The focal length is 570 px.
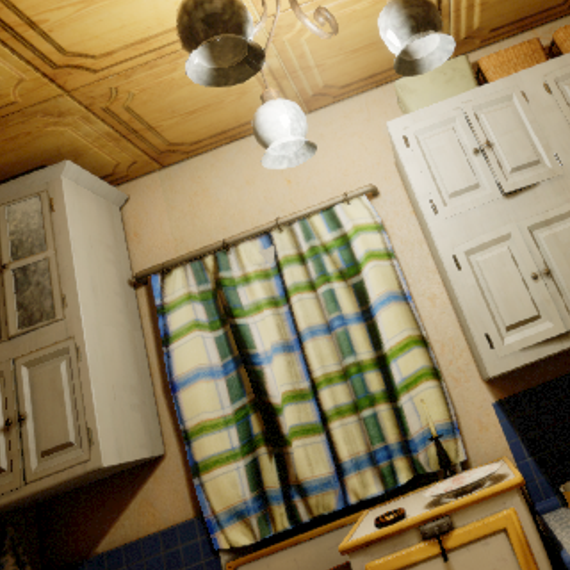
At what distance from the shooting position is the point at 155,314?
3.03 meters

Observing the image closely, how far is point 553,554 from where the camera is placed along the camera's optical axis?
2.37m

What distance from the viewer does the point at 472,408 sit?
2532mm

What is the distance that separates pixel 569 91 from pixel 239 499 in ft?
7.31

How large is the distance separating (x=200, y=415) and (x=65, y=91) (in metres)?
1.50

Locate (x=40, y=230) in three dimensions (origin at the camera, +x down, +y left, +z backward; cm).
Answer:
(-27, 105, -269)

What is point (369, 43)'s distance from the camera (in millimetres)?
2515

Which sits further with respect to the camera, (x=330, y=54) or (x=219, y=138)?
(x=219, y=138)

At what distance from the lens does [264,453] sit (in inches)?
107

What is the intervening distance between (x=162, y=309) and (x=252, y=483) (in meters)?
0.88

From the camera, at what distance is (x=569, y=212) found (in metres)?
2.08

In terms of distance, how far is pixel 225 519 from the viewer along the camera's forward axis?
8.81 feet

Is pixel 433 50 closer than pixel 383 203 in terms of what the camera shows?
Yes

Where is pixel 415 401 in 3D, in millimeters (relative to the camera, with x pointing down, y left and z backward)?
(476, -567, -2498)

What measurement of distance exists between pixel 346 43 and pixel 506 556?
81.3 inches

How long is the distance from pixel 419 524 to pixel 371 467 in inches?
25.0

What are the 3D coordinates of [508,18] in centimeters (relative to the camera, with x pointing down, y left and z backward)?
(-135, -113, -258)

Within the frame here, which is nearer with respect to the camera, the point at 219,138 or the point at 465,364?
the point at 465,364

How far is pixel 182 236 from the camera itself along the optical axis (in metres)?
3.06

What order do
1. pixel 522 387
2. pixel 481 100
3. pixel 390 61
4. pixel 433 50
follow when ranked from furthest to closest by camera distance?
1. pixel 390 61
2. pixel 522 387
3. pixel 481 100
4. pixel 433 50

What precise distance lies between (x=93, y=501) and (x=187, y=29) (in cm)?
227

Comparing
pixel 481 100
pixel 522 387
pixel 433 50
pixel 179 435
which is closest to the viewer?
pixel 433 50

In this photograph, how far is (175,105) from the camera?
2.64m
